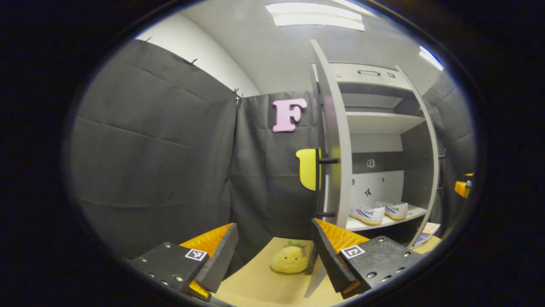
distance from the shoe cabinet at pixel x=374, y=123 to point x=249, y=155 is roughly 0.920m
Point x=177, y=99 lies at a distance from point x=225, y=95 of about 0.547m.
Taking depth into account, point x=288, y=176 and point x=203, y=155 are 0.636m apart.
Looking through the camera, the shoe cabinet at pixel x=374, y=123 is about 0.484m away.
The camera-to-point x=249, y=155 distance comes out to 1.106m.
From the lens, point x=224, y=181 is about 1.003m away.
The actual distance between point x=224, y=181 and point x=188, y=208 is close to 0.398m.
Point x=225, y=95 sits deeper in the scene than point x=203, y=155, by 0.263m.
